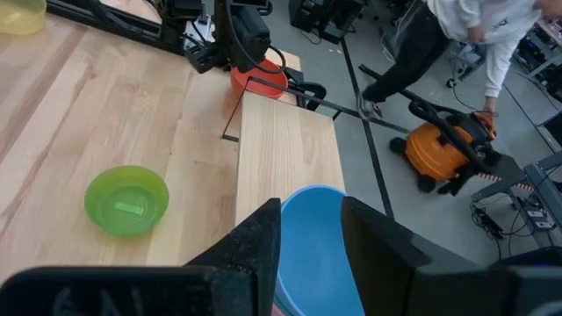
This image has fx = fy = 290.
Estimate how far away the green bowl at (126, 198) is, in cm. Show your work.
Physical span ≈ 11.0 cm
Edges: (126, 166), (126, 234)
Apparent span = 234 - 166 = 68 px
Distance from the camera = focal length · physical span / apparent span = 290 · 11.0 / 68 = 46.9 cm
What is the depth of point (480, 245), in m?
2.133
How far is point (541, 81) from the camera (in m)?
4.813
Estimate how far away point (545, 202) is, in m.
2.067
